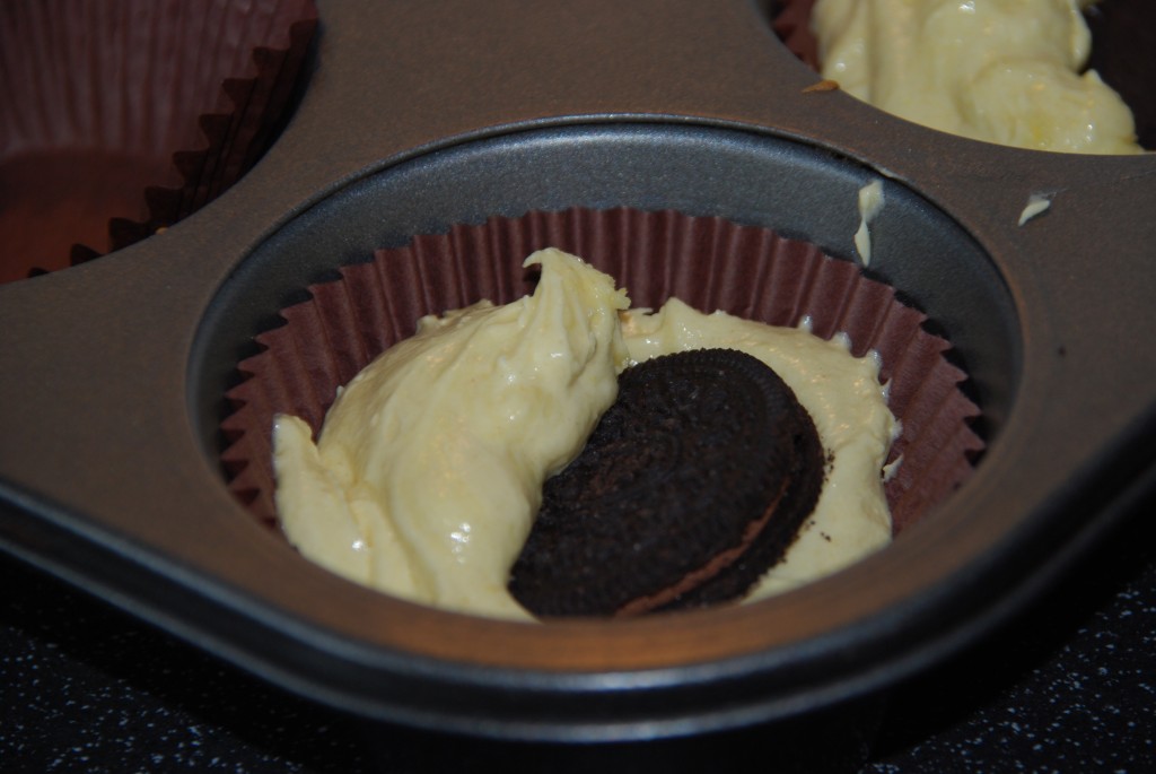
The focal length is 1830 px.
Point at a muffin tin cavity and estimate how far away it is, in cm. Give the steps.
Position in the image: (579, 224)
Edge pixels: (221, 293), (978, 246)
Size in the image = √((978 − 221)² + (293 − 246)²) = 758 px
Real size ≈ 7.4 cm
Depth = focal length × real size / size in the image = 1830 × 7.4 / 758 = 17.9 cm
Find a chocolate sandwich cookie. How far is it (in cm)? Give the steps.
Position in the image: (675, 493)
Edge pixels: (527, 609), (793, 396)
Size in the image = √((793 − 527)² + (609 − 396)²) = 341 px
Real size ≈ 2.9 cm
Depth = focal length × real size / size in the image = 1830 × 2.9 / 341 = 15.6 cm
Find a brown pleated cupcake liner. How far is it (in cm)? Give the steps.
Position in the image: (650, 284)
Edge pixels: (262, 336), (945, 341)
Size in the image = √((945 − 262)² + (341 − 336)²) = 683 px
Real size ≈ 6.6 cm
Depth = focal length × real size / size in the image = 1830 × 6.6 / 683 = 17.7 cm
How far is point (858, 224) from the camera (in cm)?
17.6
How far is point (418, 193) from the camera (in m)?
0.18
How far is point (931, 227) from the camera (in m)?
0.17
